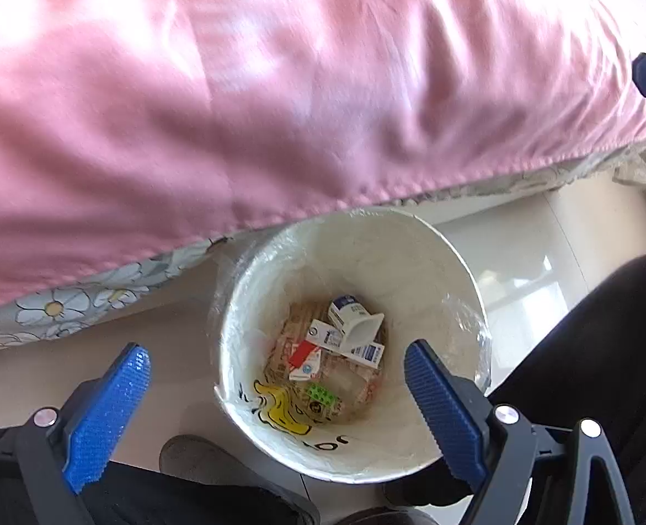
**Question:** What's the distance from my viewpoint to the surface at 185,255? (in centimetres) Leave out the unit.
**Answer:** 24.2

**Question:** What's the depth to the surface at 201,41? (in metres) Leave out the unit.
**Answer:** 0.091

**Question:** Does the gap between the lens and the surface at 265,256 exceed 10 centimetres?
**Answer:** Yes

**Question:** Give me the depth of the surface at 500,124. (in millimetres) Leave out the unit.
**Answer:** 179

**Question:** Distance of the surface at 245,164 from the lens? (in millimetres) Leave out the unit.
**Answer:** 134

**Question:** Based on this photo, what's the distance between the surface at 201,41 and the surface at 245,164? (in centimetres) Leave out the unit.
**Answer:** 5.6

